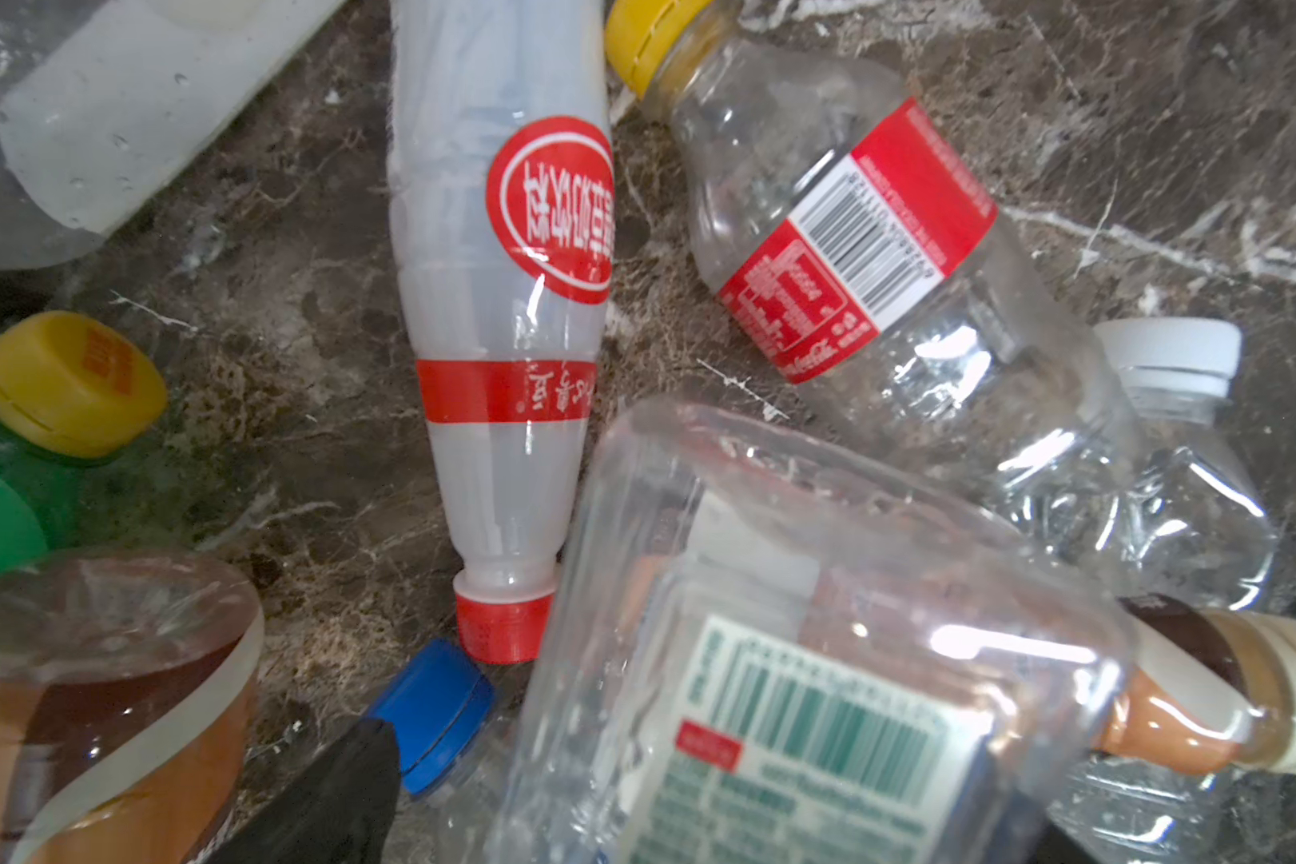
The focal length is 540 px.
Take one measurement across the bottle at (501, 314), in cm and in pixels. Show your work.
Actual size ≈ 4.7 cm
Opposite edges: (404, 315), (604, 314)
Apparent size = √((604 - 404)² + (315 - 314)²) = 200 px
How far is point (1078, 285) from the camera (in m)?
0.180
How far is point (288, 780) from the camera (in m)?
0.168
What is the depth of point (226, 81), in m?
0.146
